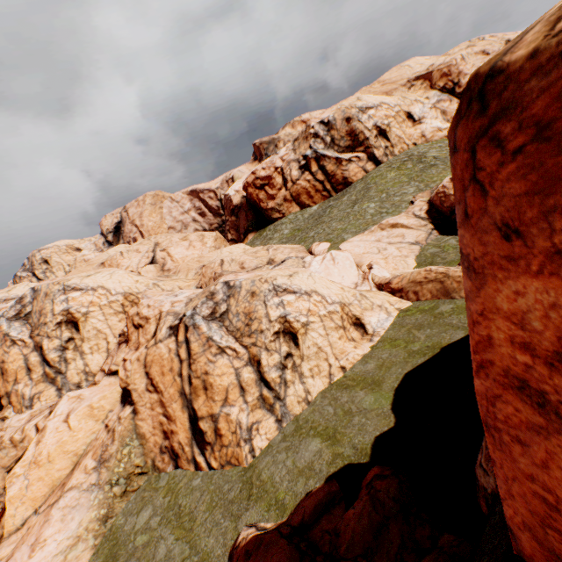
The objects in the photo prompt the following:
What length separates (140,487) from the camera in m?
15.3

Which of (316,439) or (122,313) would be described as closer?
(316,439)

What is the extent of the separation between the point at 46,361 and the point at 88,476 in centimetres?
1830

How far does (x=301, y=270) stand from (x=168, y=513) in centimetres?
1430

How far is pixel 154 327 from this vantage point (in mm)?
18156

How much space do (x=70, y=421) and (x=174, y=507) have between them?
996 cm

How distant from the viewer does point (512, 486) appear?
2594 millimetres

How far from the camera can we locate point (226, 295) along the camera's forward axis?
1700 centimetres

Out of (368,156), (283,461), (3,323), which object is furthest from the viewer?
(368,156)

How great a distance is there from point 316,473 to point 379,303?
10.6 meters

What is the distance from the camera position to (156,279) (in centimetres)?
3553

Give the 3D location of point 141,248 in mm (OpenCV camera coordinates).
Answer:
(-24054, -5691, 48562)

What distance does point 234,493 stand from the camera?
11.7 m

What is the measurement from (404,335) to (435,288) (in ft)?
12.9

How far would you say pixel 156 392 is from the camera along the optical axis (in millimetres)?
16141

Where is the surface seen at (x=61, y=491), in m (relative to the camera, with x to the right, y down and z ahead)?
(-11.59, 11.13, 14.87)

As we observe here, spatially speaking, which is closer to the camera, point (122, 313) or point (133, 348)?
point (133, 348)

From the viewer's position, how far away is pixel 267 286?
52.7ft

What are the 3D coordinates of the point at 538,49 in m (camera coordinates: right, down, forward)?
(1.30, -1.17, 1.42)

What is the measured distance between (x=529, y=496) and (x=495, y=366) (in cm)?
125

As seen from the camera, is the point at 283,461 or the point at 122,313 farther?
the point at 122,313

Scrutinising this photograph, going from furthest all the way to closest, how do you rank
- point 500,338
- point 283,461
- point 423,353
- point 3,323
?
point 3,323, point 423,353, point 283,461, point 500,338

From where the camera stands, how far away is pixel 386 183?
40.4 m
